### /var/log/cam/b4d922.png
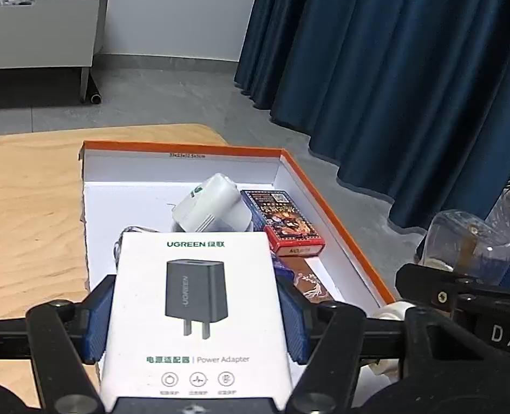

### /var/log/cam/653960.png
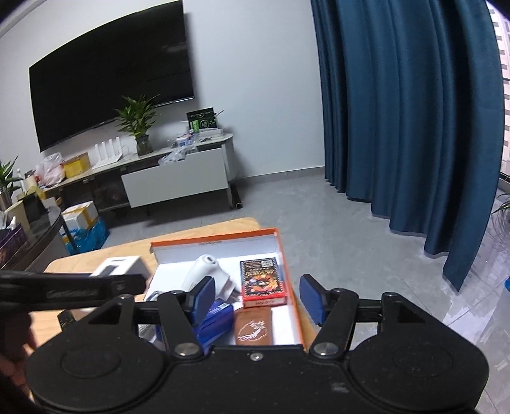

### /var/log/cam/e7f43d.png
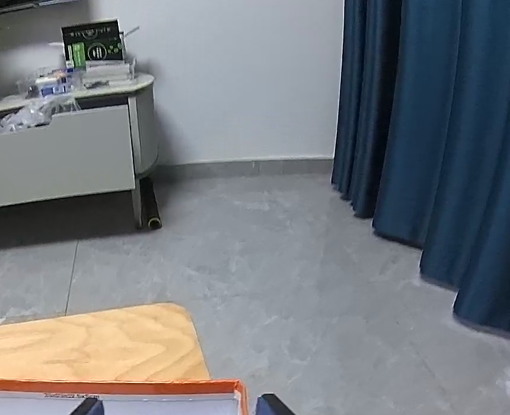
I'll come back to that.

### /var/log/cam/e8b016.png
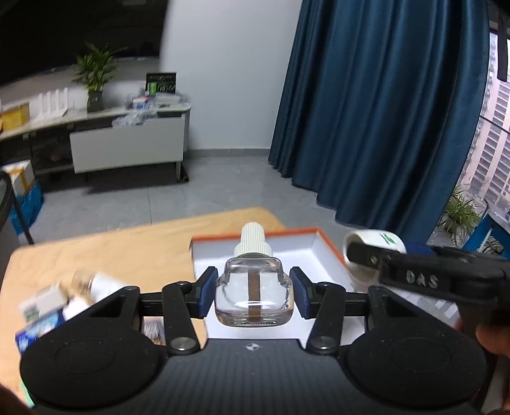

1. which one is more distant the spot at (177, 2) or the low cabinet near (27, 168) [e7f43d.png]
The spot at (177, 2) is the more distant one.
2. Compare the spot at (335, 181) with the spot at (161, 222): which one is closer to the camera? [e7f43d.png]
The spot at (161, 222) is in front.
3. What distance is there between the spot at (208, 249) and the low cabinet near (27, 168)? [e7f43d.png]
They're about 56 cm apart.
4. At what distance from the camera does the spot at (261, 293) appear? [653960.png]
The camera is 30 cm from the spot at (261, 293).
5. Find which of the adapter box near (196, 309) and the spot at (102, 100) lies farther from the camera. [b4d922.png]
The more distant is the spot at (102, 100).
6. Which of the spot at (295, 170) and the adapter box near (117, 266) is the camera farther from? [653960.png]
The farther one is the spot at (295, 170).
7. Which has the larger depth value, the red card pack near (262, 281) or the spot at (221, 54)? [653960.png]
My answer is the spot at (221, 54).
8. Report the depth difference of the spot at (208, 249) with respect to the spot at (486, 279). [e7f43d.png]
The spot at (208, 249) is farther by 33 cm.
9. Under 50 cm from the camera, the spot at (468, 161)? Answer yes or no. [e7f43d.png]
No.
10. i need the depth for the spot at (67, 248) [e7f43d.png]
About 124 cm from the camera.
